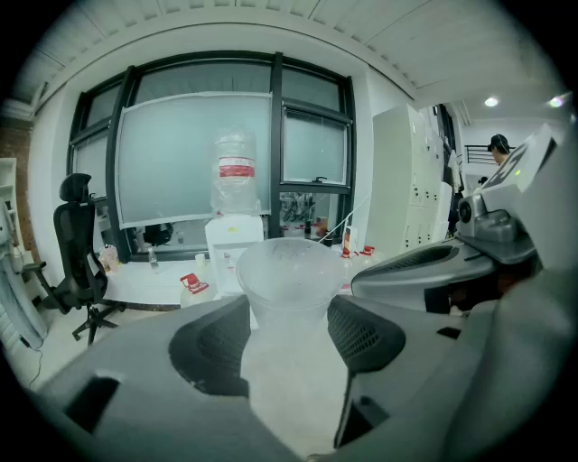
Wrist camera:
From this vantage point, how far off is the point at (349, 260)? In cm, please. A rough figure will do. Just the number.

116

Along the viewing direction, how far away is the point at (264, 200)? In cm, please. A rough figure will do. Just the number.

129

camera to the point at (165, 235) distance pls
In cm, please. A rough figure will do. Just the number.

114

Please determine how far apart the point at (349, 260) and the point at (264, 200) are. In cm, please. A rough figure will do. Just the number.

98

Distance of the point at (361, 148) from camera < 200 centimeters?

yes

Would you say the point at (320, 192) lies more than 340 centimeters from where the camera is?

no

